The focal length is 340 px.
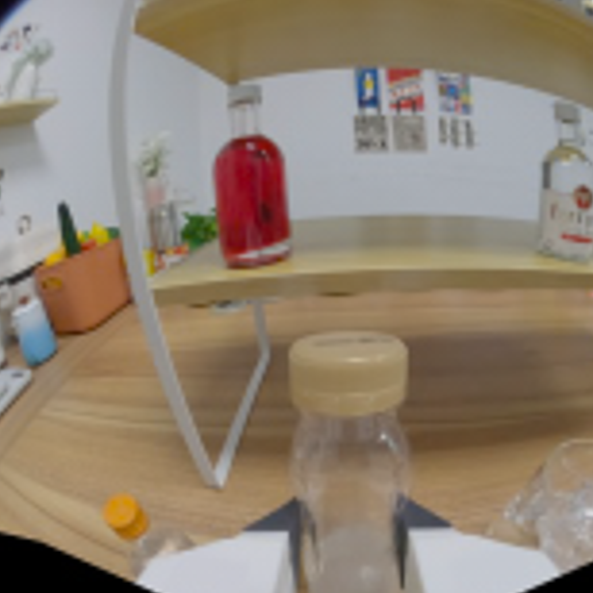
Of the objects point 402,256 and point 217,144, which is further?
point 217,144

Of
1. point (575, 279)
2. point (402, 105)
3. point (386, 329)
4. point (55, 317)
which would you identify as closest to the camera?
point (575, 279)

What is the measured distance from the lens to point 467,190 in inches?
68.87

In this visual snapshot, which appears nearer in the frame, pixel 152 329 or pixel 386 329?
pixel 152 329

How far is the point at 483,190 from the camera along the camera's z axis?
172.9 cm

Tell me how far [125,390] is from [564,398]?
49.4cm

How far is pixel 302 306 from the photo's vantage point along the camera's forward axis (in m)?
0.55

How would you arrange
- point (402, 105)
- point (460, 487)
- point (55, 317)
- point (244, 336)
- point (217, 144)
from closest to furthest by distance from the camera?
1. point (460, 487)
2. point (244, 336)
3. point (55, 317)
4. point (402, 105)
5. point (217, 144)

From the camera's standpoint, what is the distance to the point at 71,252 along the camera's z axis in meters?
0.52

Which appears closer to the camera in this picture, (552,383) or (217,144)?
(552,383)

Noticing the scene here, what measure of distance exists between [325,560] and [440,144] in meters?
2.05

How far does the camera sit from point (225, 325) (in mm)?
510

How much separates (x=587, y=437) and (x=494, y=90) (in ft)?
6.98

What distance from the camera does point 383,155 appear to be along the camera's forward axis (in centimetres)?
176.9

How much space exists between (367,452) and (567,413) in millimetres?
281

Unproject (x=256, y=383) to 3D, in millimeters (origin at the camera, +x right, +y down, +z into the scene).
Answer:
(-44, 91, 347)

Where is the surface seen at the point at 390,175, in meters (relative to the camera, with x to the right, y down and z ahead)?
(0.519, -0.713, 1.801)

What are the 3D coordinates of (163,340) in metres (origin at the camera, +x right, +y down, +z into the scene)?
(-0.074, 0.023, 0.176)

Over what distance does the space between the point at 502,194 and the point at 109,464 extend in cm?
218.4

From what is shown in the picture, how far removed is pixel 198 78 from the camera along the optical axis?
172.7 centimetres

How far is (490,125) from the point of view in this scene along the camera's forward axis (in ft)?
5.17

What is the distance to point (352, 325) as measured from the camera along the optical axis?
0.46 m

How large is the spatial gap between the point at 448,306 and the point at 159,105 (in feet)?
5.33
